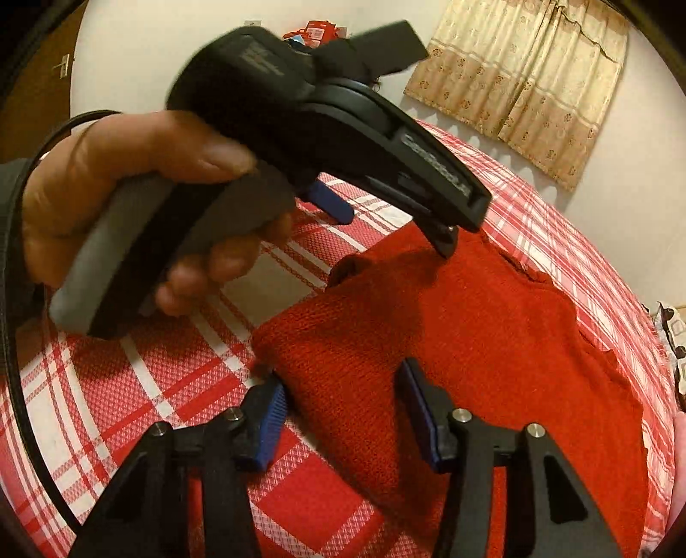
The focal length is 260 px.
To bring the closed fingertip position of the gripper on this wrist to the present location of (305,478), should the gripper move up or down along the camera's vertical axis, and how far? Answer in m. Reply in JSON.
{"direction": "down", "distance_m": 0.031}

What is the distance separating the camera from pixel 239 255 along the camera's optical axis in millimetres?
96

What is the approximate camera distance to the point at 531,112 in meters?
1.10

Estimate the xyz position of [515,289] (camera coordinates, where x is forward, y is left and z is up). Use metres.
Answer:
(0.167, -0.125, 0.004)

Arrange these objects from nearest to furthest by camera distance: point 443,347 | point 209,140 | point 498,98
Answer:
point 209,140 → point 443,347 → point 498,98

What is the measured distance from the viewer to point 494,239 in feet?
0.86

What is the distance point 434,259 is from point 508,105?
190.1 cm

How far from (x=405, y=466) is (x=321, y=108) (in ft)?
0.39

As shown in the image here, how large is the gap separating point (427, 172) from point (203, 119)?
0.07 m

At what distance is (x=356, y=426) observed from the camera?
0.275 ft

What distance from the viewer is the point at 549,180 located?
129.8 centimetres

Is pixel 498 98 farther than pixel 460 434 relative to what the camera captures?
Yes

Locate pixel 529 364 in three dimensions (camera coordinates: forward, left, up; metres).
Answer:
(0.120, -0.104, -0.040)

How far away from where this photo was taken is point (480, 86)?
1.22 m

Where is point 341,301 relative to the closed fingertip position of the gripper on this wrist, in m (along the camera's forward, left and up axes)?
(-0.022, 0.003, 0.034)

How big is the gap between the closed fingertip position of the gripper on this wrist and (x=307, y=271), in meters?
0.06

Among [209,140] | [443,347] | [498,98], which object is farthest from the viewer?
[498,98]

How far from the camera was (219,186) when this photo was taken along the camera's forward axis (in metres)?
0.08

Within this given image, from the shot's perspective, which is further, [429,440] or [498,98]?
[498,98]

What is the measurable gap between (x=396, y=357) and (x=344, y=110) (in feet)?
0.30

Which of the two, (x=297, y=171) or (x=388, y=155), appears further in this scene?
(x=297, y=171)

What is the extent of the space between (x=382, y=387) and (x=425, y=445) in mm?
32

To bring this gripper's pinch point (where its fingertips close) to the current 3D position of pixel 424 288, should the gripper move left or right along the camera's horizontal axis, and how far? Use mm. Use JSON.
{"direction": "right", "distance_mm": 38}

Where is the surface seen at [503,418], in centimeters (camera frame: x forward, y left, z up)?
(9.5, -7.1, -5.7)

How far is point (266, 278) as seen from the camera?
138mm

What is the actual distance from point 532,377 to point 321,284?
131 millimetres

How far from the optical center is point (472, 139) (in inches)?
60.44
